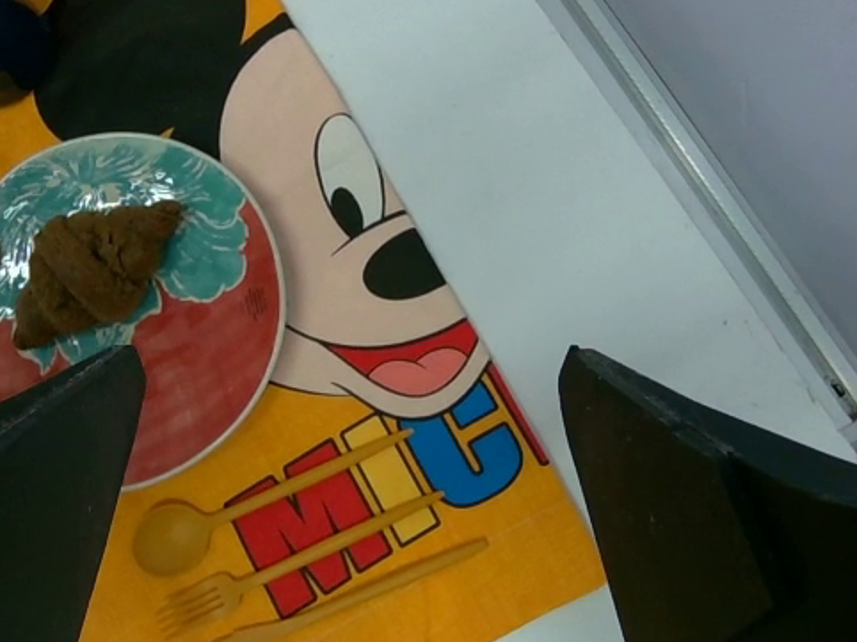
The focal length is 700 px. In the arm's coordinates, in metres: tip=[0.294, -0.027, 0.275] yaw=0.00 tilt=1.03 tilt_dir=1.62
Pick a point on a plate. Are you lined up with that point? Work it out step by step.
Plate: pixel (207, 328)
Going straight down, the gripper lands at: (394, 379)
Offset right in the image ≈ -0.112 m
Offset up in the image ≈ 0.032 m
Image right, in the arm's axes = (cos(yaw), sin(yaw)) = (cos(0.00), sin(0.00)) = (1.000, 0.000)
Image up, in the arm's axes = (-sin(yaw), cos(yaw)) = (0.000, 1.000)
Move = offset right × image right + offset up × image up = -0.112 × (1.000, 0.000) + 0.032 × (0.000, 1.000) = (-0.112, 0.032) m
Target = tip + move = (0.294, -0.027) + (-0.112, 0.032) = (0.182, 0.005) m
Length of the move = √((-0.112)² + 0.032²) = 0.116 m
Lined up (within 0.02 m)? 0.116 ≥ 0.02, so no
